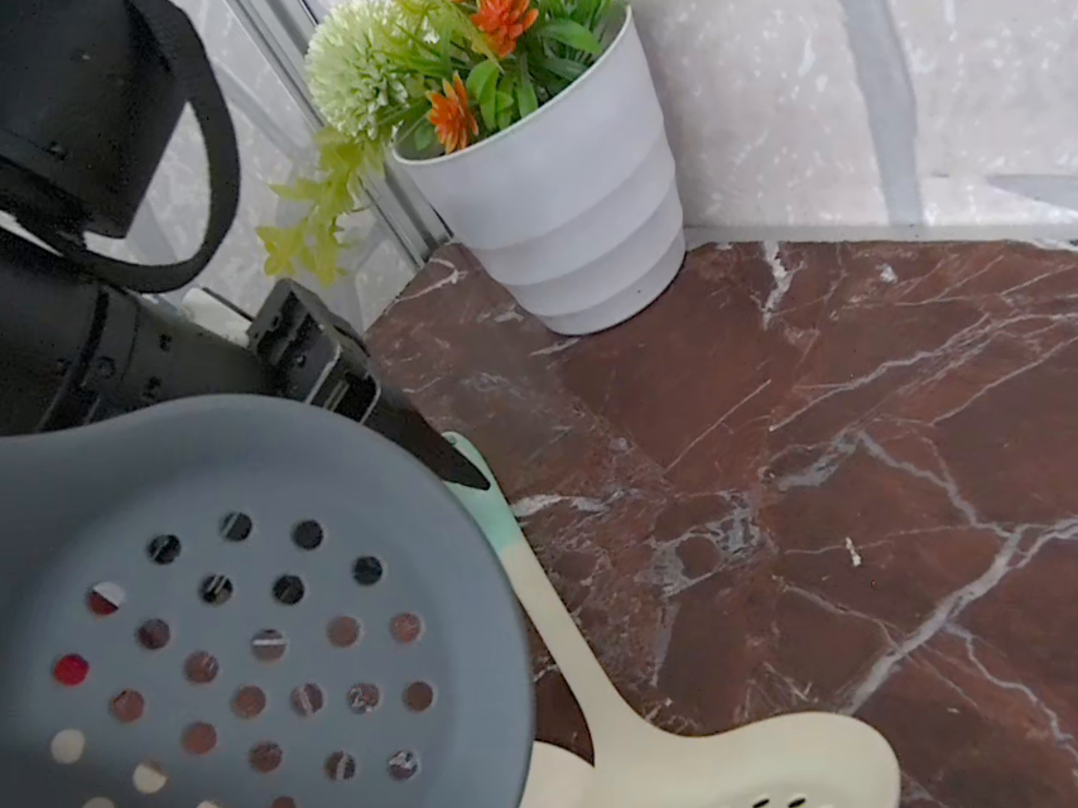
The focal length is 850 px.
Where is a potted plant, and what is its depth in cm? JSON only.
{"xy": [482, 80], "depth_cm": 35.3}
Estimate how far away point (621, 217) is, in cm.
40.2
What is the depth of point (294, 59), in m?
0.574
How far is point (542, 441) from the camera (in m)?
0.412
